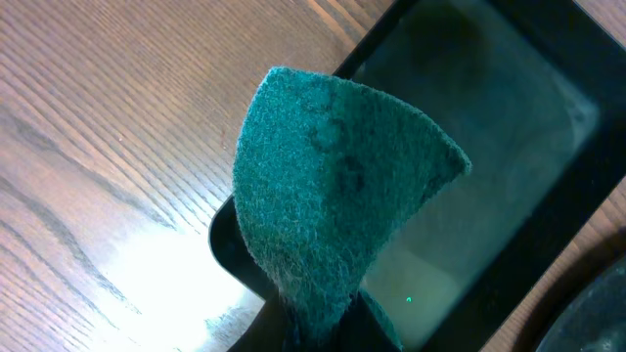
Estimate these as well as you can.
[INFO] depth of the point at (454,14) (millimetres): 232
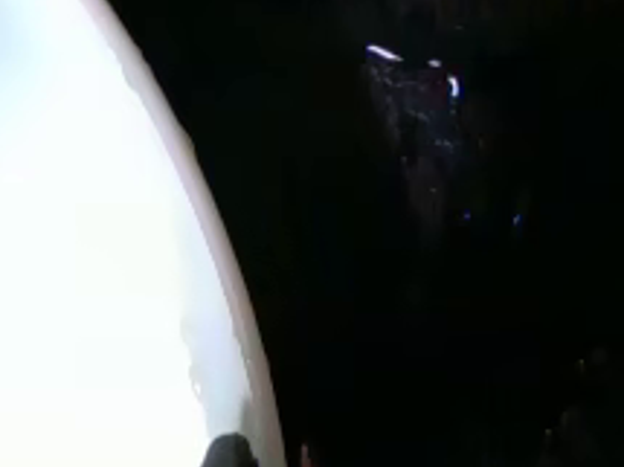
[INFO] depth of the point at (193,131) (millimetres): 97
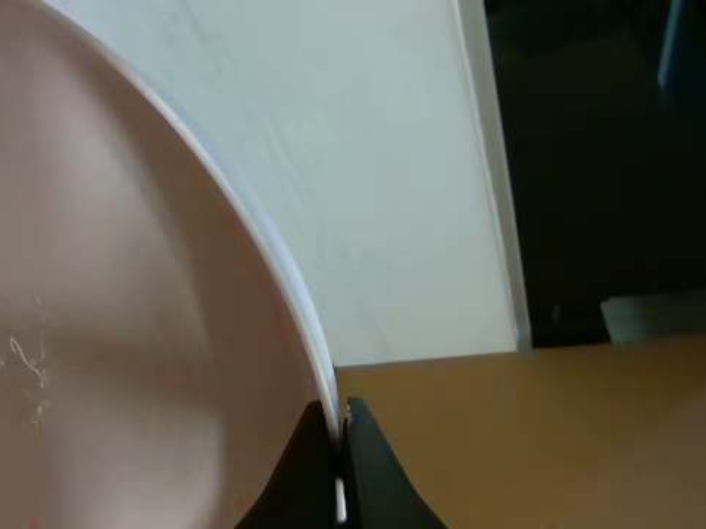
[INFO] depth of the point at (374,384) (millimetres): 629
